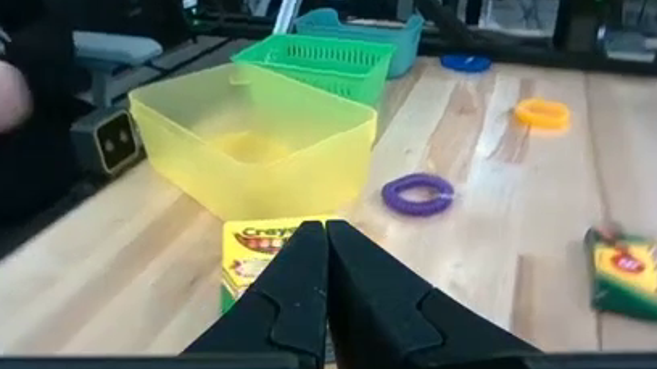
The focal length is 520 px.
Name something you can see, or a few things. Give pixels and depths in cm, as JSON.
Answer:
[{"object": "yellow bin", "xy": [252, 134], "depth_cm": 50.4}]

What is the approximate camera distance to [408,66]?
0.658 metres

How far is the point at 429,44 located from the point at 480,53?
0.228 feet

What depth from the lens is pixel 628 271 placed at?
0.329m

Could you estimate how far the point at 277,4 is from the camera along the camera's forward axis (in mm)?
794

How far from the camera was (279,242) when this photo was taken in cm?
32.1

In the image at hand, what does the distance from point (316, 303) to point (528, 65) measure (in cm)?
69.5

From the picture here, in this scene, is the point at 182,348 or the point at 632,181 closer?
the point at 182,348

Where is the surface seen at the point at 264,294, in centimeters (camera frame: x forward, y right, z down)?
(7.2, -0.9, 1.5)

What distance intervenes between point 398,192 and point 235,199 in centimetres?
13.6

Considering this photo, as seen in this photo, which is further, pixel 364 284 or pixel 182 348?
pixel 182 348

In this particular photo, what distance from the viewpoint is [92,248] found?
0.356 metres

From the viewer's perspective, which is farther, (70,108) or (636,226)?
(70,108)

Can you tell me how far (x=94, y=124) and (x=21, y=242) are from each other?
10.5 cm

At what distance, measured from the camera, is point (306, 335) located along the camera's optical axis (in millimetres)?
62

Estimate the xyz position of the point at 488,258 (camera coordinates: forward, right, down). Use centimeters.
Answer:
(35.4, 10.4, 4.8)

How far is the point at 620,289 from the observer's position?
31.6 centimetres

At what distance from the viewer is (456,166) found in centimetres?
46.1
